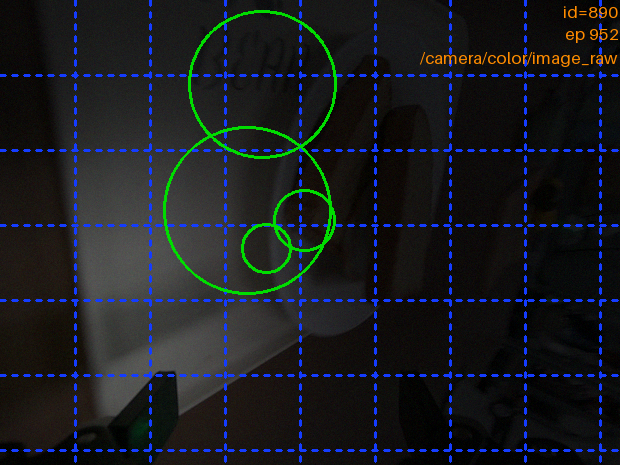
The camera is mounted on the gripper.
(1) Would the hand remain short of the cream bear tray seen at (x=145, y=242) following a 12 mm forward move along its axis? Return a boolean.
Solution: True
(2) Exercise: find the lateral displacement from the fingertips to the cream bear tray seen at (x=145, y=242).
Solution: Left by 72 mm
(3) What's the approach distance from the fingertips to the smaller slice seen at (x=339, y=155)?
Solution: Roughly 66 mm
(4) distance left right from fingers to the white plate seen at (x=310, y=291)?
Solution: Right by 8 mm
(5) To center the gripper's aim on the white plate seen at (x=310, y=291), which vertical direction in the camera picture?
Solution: Up
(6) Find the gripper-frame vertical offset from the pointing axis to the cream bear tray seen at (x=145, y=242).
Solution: Up by 57 mm
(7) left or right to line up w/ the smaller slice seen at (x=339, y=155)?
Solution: Right
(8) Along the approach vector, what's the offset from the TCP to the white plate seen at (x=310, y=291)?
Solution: Roughly 119 mm
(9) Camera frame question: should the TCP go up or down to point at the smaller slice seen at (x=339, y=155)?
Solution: Up
